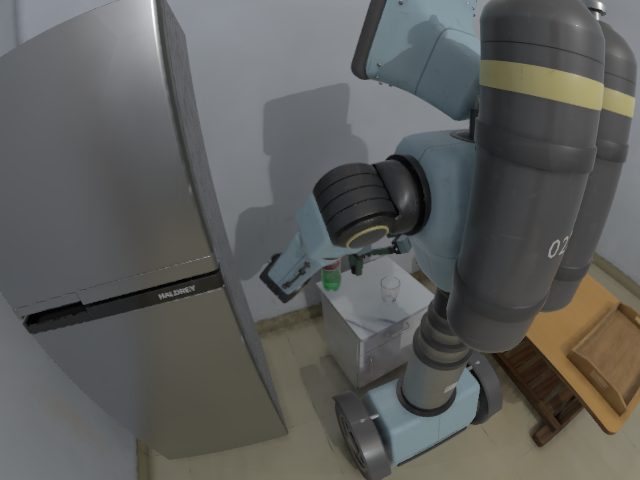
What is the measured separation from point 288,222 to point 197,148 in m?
0.679

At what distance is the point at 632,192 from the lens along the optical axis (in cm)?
122.6

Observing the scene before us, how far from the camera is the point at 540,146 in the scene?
0.207m

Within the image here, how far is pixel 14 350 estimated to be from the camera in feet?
1.505

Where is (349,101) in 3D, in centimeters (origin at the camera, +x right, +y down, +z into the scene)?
(11.8, -55.5, 110.5)

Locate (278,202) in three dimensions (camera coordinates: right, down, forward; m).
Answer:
(-0.172, -0.155, 1.224)

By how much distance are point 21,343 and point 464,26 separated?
4.128 ft

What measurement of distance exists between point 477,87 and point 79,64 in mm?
601

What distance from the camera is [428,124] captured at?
4.178 feet

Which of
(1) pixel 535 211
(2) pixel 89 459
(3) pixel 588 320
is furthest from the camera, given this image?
(3) pixel 588 320

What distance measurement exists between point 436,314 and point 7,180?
902 millimetres

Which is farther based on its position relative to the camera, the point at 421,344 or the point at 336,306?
the point at 336,306

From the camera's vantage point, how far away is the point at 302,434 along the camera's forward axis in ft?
3.456

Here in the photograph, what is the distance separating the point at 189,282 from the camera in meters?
0.544

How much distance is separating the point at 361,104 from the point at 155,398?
1.271 meters

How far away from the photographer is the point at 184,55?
2.027 ft

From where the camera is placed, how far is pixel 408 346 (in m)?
1.197

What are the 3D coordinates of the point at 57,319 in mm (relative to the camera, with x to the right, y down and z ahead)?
(-584, 177, 467)

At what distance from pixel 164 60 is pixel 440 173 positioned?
430 mm

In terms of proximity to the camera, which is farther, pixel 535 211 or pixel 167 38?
pixel 167 38

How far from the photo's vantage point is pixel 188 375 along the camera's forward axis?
66.9 centimetres

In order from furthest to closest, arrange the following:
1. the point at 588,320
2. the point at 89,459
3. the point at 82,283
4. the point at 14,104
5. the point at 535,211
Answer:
the point at 588,320
the point at 89,459
the point at 82,283
the point at 14,104
the point at 535,211

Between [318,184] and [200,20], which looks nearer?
[318,184]
